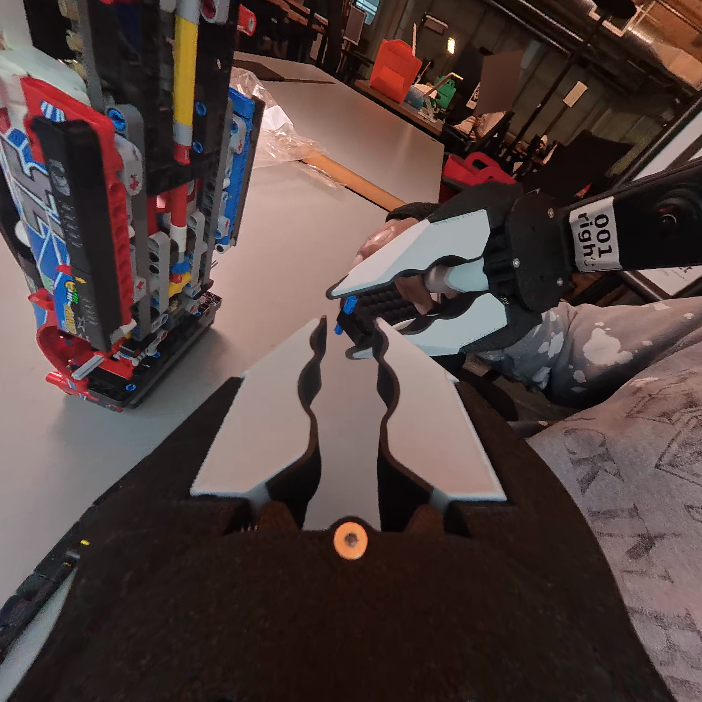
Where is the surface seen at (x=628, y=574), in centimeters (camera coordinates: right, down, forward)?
(15.2, 12.3, 16.1)

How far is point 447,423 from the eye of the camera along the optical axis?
0.08 metres

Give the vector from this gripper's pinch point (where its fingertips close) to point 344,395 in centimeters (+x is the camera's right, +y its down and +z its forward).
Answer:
(-0.6, 5.8, 13.8)

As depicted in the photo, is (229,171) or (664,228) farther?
(229,171)

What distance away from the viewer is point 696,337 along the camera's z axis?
0.815 ft

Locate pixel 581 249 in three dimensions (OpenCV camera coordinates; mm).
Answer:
(143, -63, 183)

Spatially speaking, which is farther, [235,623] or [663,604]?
[663,604]

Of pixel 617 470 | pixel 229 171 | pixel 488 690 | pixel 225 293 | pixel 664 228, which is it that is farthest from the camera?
pixel 225 293

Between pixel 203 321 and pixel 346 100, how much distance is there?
134.7 centimetres

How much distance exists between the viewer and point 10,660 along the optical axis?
0.13 m

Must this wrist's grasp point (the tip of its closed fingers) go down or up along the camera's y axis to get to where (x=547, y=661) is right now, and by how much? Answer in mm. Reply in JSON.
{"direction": "down", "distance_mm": 56}

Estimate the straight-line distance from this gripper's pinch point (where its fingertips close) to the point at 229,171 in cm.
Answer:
11.8

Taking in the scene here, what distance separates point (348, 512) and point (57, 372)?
0.703ft

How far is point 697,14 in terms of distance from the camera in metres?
3.99

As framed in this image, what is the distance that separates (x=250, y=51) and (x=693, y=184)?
450.9 cm

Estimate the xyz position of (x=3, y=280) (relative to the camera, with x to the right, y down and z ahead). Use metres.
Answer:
(-0.270, -0.055, 0.229)

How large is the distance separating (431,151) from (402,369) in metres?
1.44

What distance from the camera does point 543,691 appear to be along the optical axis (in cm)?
3.7

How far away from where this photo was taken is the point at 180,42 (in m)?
0.10

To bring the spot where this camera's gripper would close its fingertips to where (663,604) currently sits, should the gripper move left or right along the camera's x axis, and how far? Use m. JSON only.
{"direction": "right", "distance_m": 0.156}

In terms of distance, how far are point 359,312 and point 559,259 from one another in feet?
0.67

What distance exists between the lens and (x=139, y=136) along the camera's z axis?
4.04 inches

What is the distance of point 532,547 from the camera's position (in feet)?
0.18

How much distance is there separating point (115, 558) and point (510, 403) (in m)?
0.56

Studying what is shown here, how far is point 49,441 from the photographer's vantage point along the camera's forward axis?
0.18 metres

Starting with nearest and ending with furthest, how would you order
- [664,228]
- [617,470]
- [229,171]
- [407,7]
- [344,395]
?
[664,228], [229,171], [617,470], [344,395], [407,7]

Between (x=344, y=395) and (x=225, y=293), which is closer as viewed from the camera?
(x=344, y=395)
